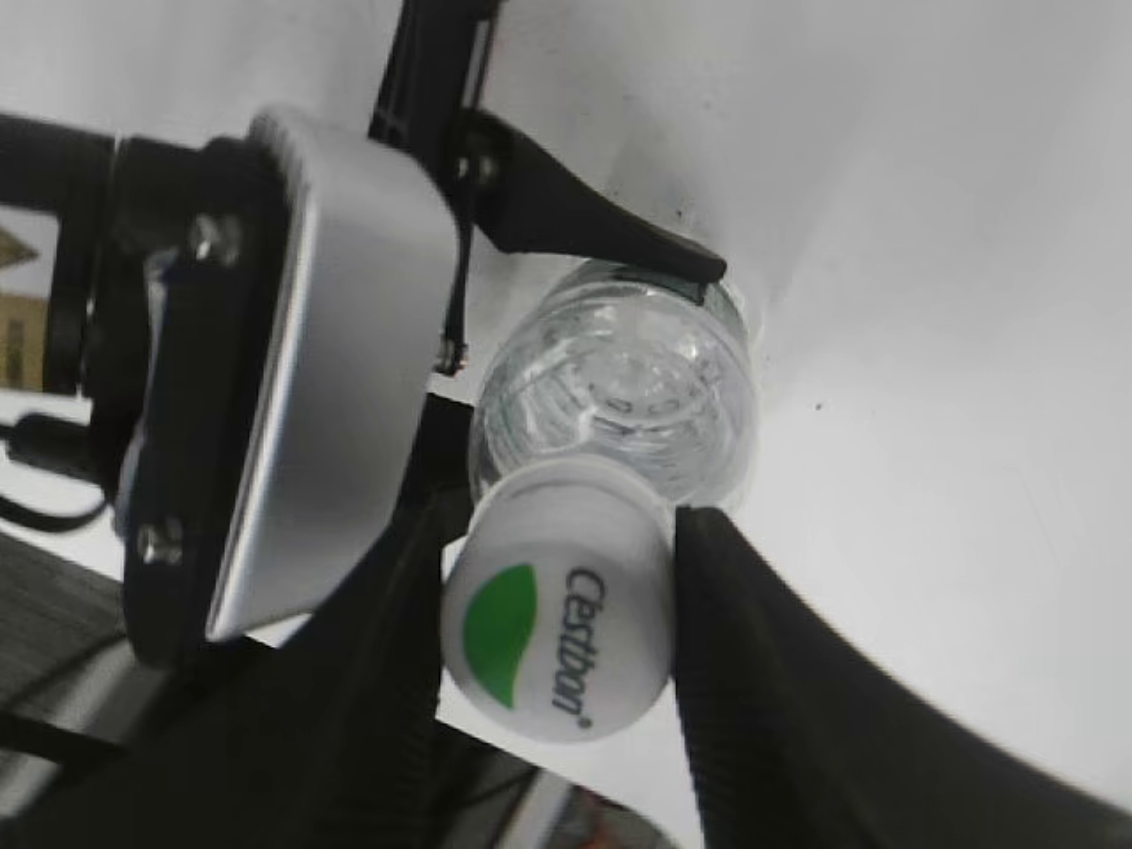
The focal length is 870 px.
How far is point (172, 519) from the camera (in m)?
0.118
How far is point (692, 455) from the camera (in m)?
0.181
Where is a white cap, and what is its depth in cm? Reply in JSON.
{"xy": [556, 618], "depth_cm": 10.6}
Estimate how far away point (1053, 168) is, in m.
0.243
